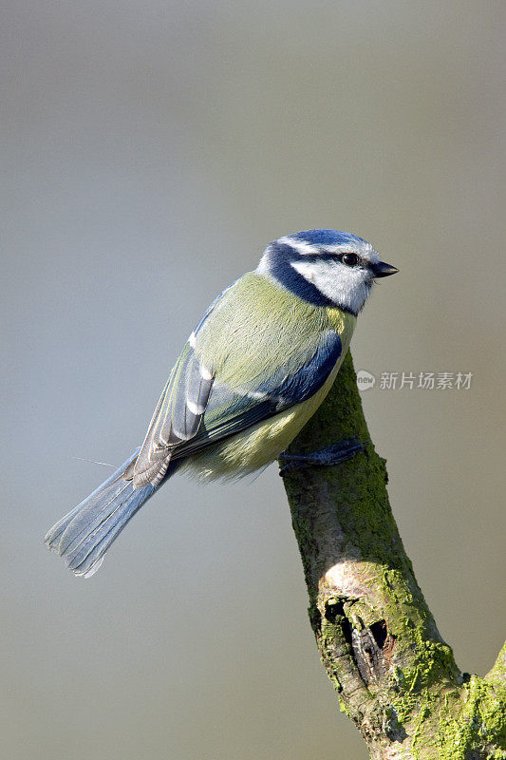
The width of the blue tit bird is 48 millimeters.
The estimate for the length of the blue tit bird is 108 millimeters.
